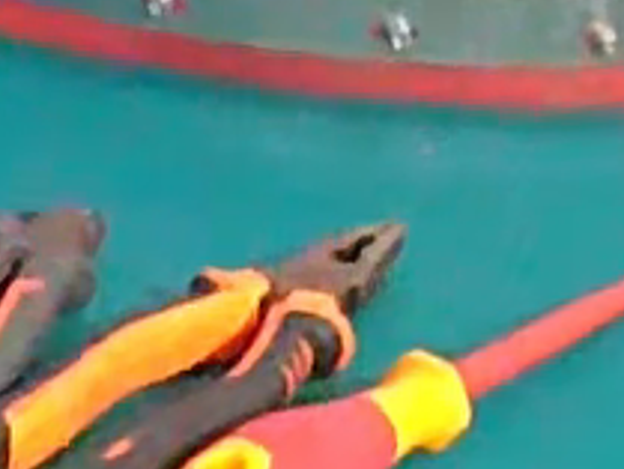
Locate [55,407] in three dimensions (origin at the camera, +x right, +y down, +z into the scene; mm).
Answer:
(-69, 47, 461)

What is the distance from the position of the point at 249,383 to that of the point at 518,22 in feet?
0.989

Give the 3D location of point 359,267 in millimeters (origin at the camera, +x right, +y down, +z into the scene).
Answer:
(15, 11, 554)

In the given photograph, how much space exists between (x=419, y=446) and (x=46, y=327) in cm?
11.5

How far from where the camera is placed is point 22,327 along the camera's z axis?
0.500 metres

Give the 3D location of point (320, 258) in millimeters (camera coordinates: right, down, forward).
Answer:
(3, 8, 562)

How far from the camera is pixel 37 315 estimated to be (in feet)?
1.668

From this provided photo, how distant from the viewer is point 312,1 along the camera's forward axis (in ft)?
2.397

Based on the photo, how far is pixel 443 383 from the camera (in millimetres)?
487

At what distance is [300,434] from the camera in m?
0.463

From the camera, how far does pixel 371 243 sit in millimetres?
573

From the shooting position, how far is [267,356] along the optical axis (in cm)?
49.3

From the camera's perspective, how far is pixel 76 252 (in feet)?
1.807

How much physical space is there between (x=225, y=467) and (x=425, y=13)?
0.354m

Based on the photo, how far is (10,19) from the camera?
75.4 centimetres

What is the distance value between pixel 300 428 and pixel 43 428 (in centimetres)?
6.9
